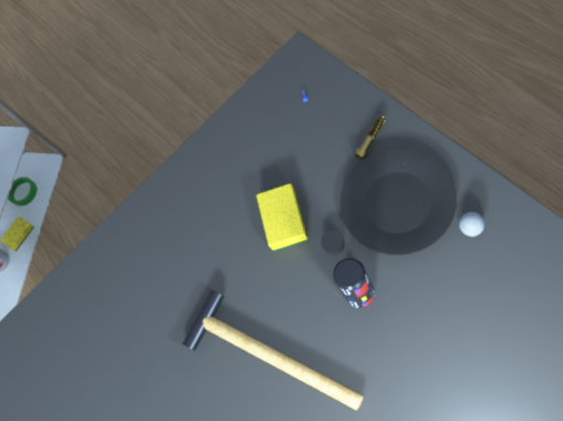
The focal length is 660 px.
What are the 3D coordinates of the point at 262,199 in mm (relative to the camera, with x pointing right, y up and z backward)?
(-37, 21, -1268)

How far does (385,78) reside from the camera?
2.091 meters

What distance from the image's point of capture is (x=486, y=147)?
1.929m

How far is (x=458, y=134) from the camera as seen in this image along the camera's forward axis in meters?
1.963

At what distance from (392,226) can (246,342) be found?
336mm

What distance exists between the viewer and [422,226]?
3.950ft

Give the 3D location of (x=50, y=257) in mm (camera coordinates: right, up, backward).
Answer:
(-743, -150, -2153)

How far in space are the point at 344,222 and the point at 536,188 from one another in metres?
0.866

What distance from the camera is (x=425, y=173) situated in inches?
48.58

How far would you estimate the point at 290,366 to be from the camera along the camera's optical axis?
115.2cm

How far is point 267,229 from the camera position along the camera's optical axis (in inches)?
48.95

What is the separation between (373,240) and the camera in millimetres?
1208

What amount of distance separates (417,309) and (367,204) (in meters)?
0.214

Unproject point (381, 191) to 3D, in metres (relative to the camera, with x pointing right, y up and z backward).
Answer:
(0.188, 0.036, -1.248)

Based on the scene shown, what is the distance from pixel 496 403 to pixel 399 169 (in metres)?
0.441

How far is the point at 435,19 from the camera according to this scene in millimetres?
2124

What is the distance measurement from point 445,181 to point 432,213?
65mm
